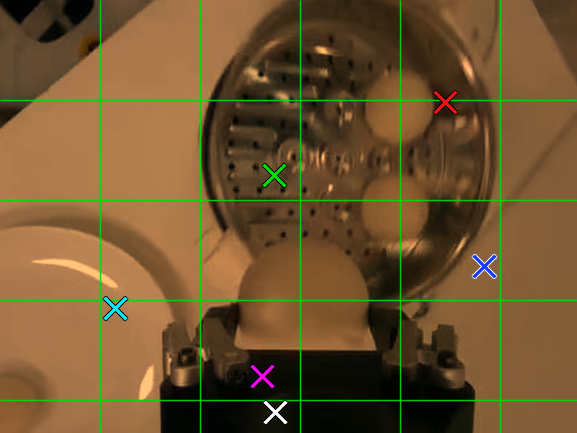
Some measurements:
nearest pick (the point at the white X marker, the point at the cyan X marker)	the point at the white X marker
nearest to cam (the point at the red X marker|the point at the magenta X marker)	the point at the magenta X marker
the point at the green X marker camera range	15.8 in
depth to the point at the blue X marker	24.9 in
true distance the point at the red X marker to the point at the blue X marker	12.6 in
